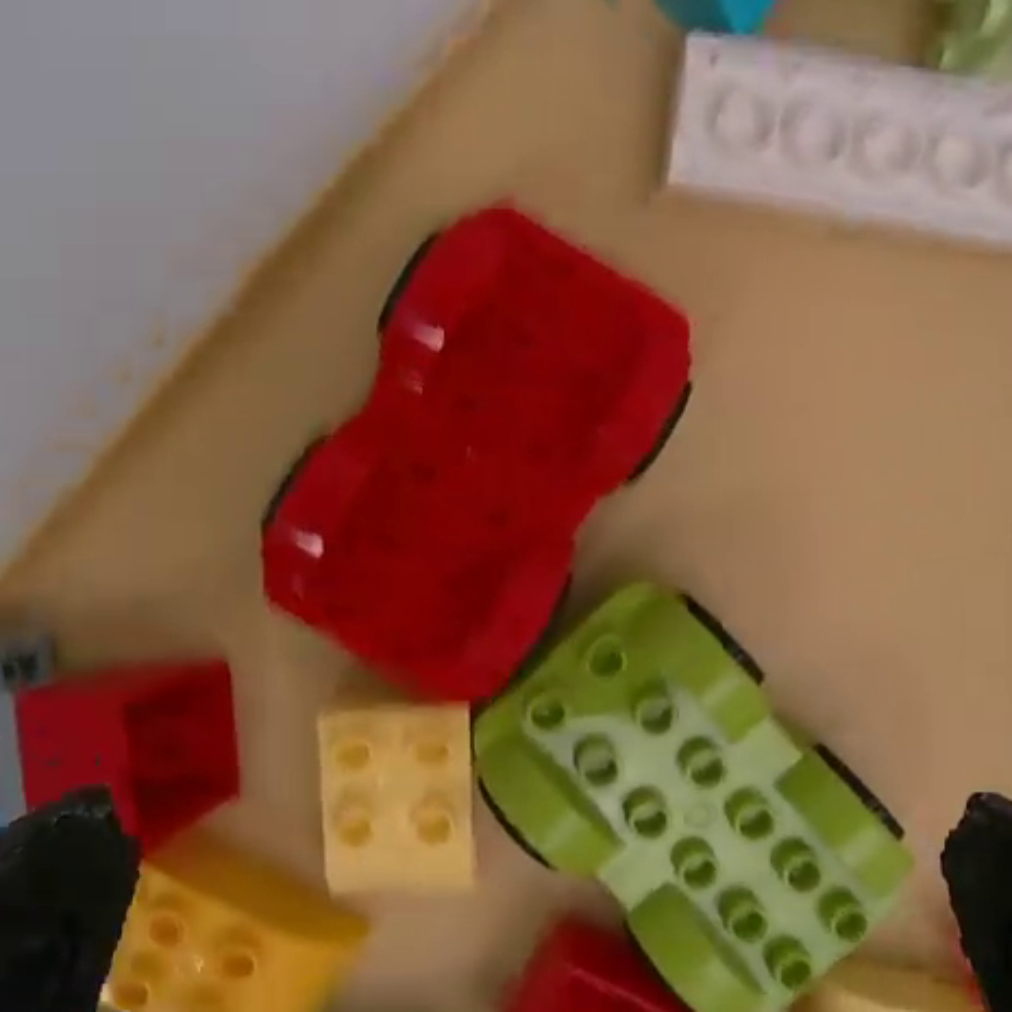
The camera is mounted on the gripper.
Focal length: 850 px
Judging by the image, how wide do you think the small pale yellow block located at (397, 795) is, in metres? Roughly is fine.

0.03 metres

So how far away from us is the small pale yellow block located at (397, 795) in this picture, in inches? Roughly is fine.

7 inches

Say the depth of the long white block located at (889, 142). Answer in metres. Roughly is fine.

0.18 metres

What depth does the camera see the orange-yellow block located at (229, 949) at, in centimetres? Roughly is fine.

18 centimetres

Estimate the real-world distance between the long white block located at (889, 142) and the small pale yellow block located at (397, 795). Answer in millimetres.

177 millimetres

